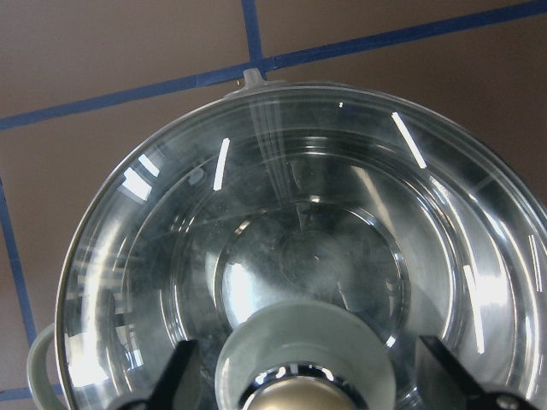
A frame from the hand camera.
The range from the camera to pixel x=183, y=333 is 10.1 in.
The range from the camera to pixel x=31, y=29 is 12.8 in.
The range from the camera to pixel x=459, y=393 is 4.2 in.
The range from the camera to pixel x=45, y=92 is 12.9 in.
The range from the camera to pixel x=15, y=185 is 13.3 in.
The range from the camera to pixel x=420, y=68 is 11.5 in.
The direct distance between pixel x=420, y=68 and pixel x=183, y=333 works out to 9.9 in.
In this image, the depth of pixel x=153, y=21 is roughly 12.3 in.
